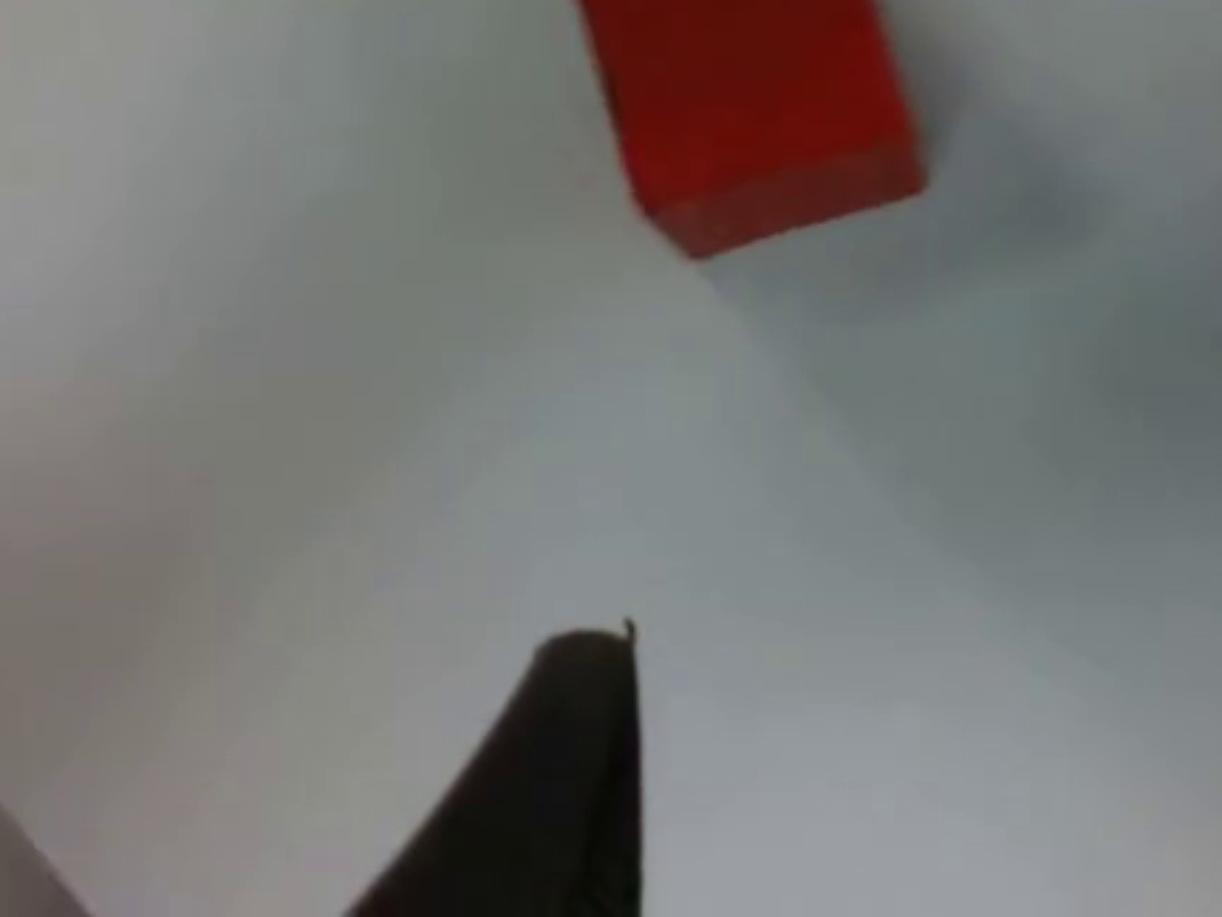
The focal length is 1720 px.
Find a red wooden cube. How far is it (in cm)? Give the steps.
Pixel: (748, 69)
Endpoints: (609, 112), (883, 31)
Apparent size = √((883 − 609)² + (112 − 31)²) = 286 px
True size ≈ 4.7 cm
Depth = focal length × true size / apparent size = 1720 × 4.7 / 286 = 28.3 cm
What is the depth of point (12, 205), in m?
0.357
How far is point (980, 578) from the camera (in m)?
0.311
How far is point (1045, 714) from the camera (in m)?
0.305
